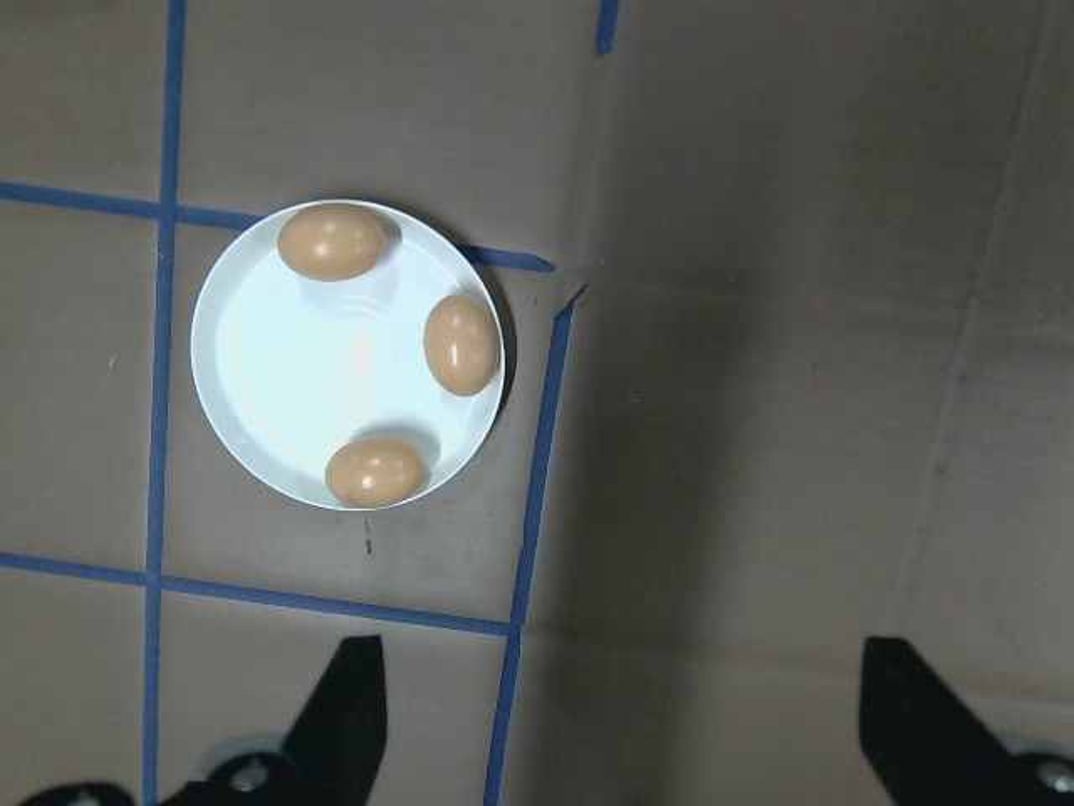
(1) Please state how far the round white plate at <307, 365> has to travel left/right, up/down and forward/back, in directions relative to the camera, to get to the brown oval egg at <329, 242>.
A: right 2.6 centimetres, up 6.4 centimetres, back 4.7 centimetres
B: right 2.6 centimetres, down 6.4 centimetres, back 4.7 centimetres
C: left 2.6 centimetres, down 6.4 centimetres, back 4.7 centimetres
D: left 2.6 centimetres, up 6.4 centimetres, back 4.7 centimetres
Solution: A
(2) Is the gripper opening of 8 centimetres wide enough to fit around the brown oval egg at <329, 242>?
A: Yes
B: No
Solution: A
